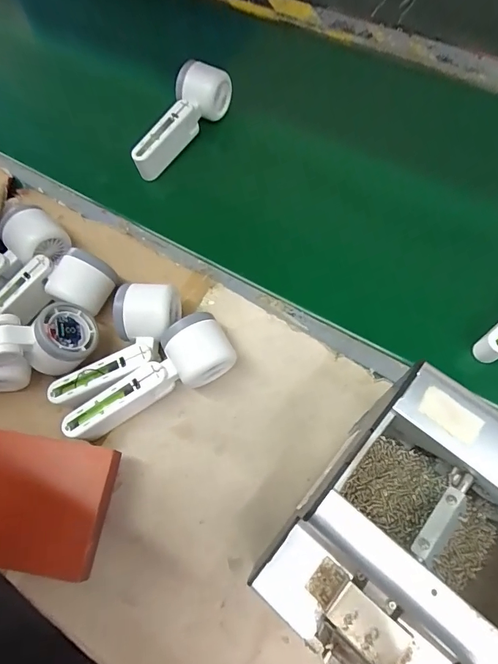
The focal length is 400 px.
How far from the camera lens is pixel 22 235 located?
0.440 meters

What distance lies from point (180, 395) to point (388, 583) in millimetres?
243

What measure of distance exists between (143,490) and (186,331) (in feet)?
0.503

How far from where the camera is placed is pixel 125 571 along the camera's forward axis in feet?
1.149

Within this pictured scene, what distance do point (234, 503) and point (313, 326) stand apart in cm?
18.8

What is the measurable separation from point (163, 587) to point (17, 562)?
0.118 metres

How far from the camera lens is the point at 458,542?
10.64 inches

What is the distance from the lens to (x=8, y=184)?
1.662 ft

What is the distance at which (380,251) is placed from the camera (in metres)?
0.551

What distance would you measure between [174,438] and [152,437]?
0.071 feet

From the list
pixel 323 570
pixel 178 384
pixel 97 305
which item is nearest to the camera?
pixel 323 570

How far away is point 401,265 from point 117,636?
0.529m

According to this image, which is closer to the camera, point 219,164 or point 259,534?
point 259,534

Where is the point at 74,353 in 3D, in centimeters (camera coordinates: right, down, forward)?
(-16.3, 2.0, 37.9)

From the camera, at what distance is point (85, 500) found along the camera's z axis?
1.117ft

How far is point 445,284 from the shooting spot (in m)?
0.594

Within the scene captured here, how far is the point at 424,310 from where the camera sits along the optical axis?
24.50 inches

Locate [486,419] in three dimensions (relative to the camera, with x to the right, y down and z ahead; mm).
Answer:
(139, 51, 237)

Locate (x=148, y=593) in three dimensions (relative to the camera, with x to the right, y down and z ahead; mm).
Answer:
(-84, 220, 341)

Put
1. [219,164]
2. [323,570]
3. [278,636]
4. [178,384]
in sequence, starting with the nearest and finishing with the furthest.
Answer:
[323,570] < [278,636] < [178,384] < [219,164]

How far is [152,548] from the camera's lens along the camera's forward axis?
1.169 feet

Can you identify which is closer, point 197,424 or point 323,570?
point 323,570

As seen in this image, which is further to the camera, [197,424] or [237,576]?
[197,424]
